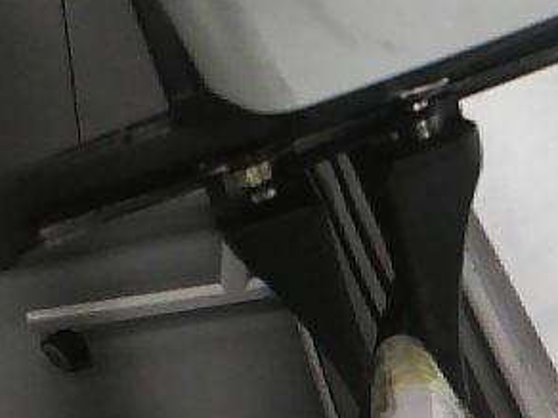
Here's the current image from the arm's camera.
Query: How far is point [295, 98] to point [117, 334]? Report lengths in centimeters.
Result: approximately 122.7 cm
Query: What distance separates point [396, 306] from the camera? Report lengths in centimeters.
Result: approximately 20.6 cm
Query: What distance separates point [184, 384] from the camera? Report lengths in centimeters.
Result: approximately 127.3 cm
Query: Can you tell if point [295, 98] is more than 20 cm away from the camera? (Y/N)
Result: N
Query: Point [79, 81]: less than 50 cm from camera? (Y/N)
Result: N
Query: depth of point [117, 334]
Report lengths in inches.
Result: approximately 51.9 in
